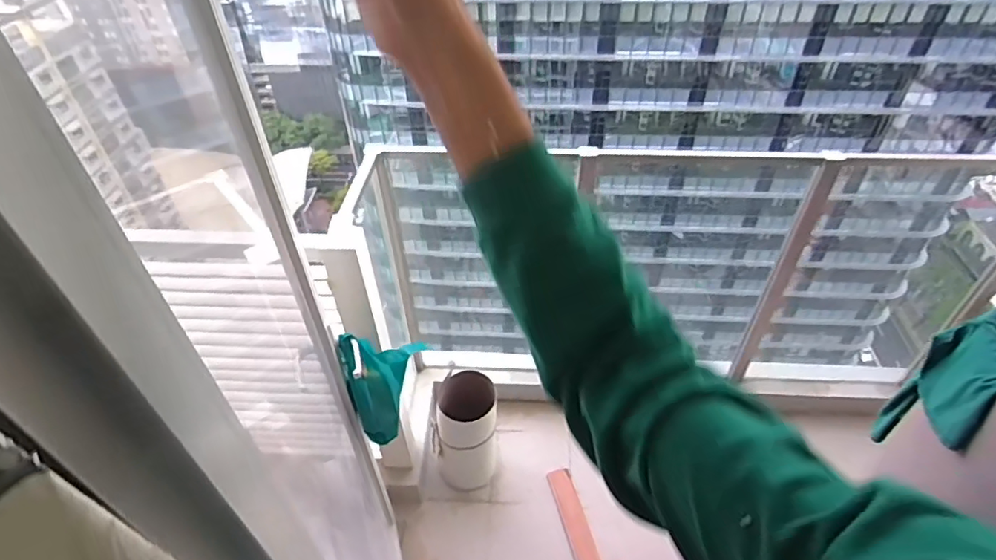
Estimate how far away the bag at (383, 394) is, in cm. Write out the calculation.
Edge pixels: (385, 350), (385, 445)
Physical size ≈ 23.7 cm
Size in the image = 445 − 350 = 95 px
Focal length ≈ 550 px
Distance = focal length × physical size / size in the image = 550 × 23.7 / 95 = 137.2 cm
